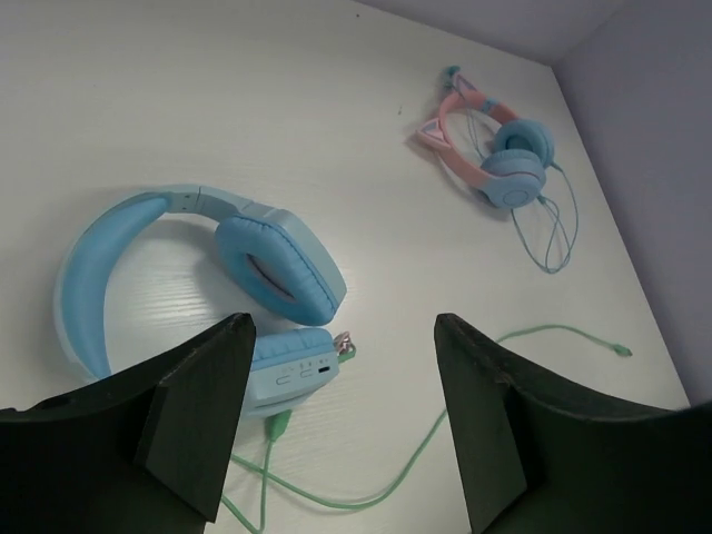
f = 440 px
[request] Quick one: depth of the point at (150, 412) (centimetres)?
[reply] 7.8cm
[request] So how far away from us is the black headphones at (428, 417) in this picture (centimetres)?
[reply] no black headphones in view
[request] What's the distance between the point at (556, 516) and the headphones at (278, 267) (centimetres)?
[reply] 28.3cm
